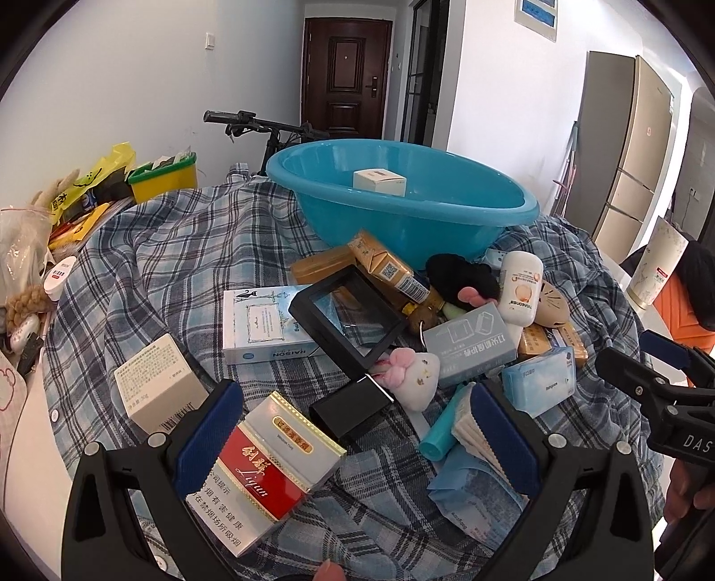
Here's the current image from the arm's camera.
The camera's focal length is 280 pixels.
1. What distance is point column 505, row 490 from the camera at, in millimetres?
Roughly 103 mm
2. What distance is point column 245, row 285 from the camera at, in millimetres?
Roughly 232 mm
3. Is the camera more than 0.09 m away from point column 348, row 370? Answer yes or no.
Yes
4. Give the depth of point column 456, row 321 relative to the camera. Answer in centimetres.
Roughly 20.2 cm
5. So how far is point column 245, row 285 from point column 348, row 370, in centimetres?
Roughly 12.4 cm
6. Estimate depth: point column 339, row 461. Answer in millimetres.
Roughly 128 mm
